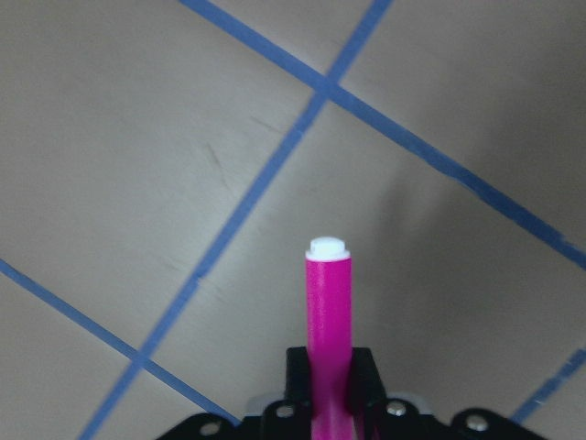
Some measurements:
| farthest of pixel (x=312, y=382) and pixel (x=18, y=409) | Pixel (x=18, y=409). |
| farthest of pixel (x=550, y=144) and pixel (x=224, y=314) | Pixel (x=224, y=314). |
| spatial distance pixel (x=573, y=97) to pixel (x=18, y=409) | 467 millimeters. |
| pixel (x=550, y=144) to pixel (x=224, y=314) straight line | 240 millimeters. |
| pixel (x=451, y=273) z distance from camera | 278 millimeters. |
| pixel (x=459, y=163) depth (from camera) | 264 millimeters. |
